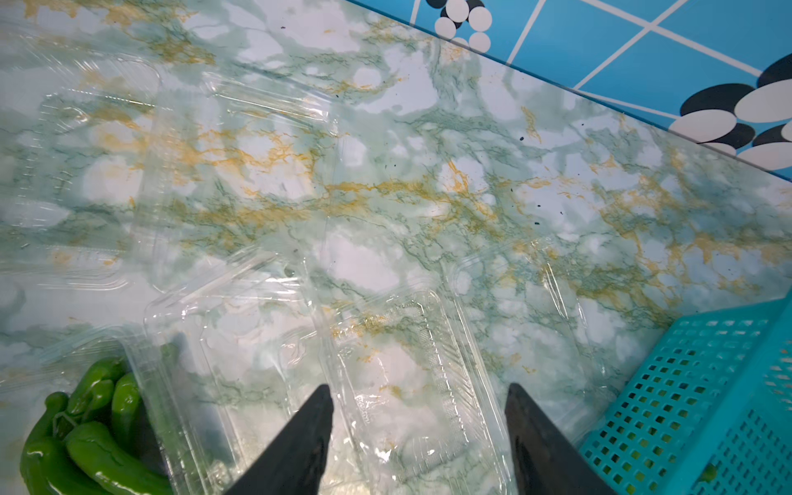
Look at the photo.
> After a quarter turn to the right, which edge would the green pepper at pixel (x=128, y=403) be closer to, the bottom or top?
top
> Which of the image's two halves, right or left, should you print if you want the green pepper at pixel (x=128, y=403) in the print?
left
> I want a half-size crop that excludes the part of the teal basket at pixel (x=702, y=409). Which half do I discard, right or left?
right
